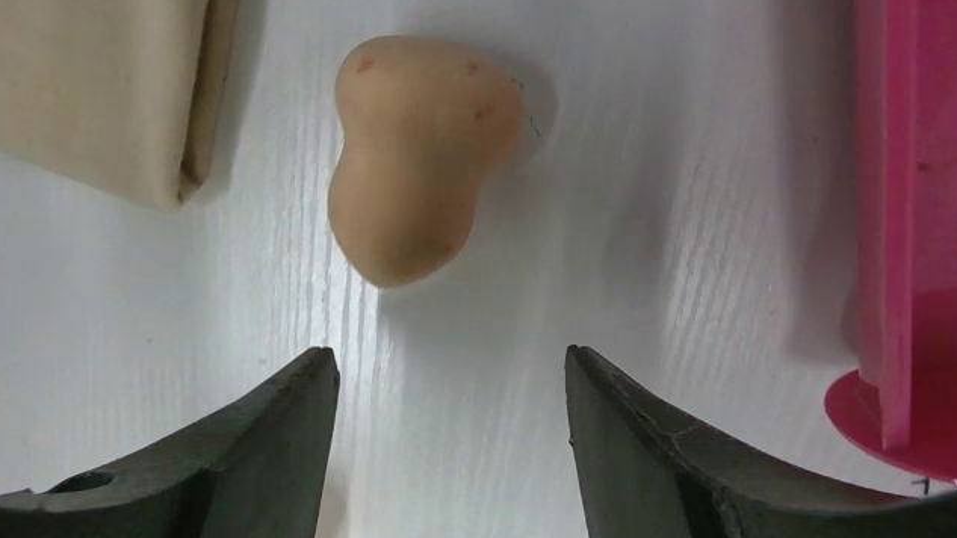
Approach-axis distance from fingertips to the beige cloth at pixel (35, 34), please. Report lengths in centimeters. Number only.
5.7
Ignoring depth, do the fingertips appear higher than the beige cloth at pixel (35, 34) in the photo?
no
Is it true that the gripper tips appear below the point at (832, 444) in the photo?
no
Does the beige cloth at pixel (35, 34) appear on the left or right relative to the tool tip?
left
